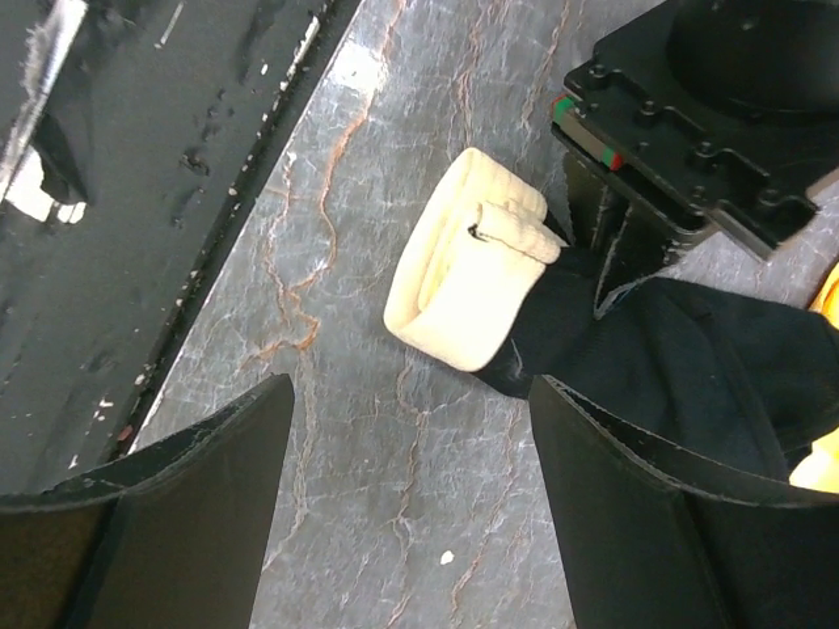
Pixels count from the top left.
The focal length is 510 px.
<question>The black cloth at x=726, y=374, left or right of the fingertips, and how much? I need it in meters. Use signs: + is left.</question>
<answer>-0.144</answer>
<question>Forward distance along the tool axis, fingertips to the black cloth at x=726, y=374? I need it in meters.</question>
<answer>0.049</answer>
